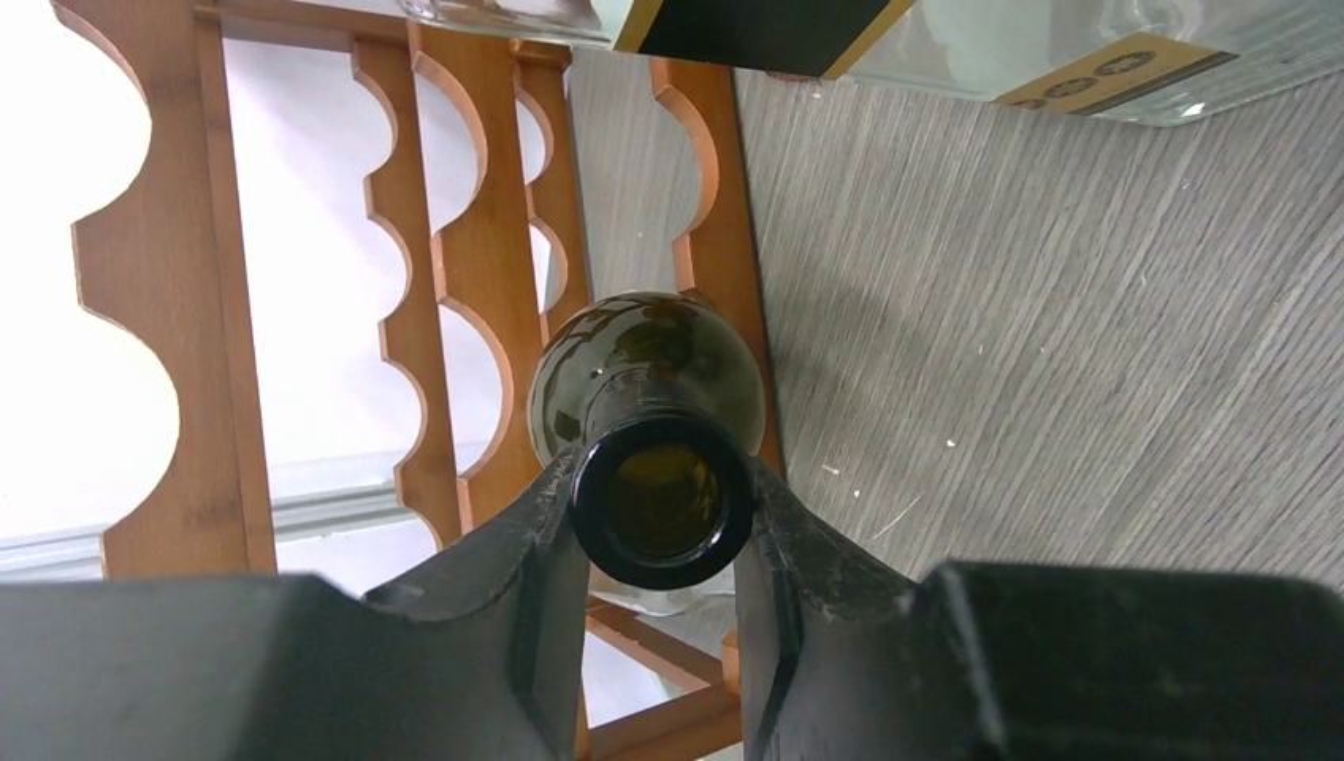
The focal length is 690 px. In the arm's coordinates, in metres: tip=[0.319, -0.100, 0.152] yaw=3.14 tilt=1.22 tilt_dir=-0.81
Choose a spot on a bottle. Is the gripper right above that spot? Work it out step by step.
Bottle: at (1149, 62)
Where the gripper would land: (1049, 416)
Offset right in the picture ≈ 0.053 m
Offset up in the picture ≈ 0.082 m
Picture right, in the arm's axes = (cos(yaw), sin(yaw)) = (cos(3.14), sin(3.14)) = (-1.000, 0.002)
Picture up, in the arm's axes = (-sin(yaw), cos(yaw)) = (-0.002, -1.000)
Move = offset right * picture right + offset up * picture up = 0.053 * (-1.000, 0.002) + 0.082 * (-0.002, -1.000) = (-0.053, -0.082) m
New position = tip + move = (0.319, -0.100) + (-0.053, -0.082) = (0.266, -0.182) m
Distance to move = sqrt((-0.053)^2 + (-0.082)^2) = 0.098 m
Lined up (within 0.02 m)? 0.098 >= 0.02, so no
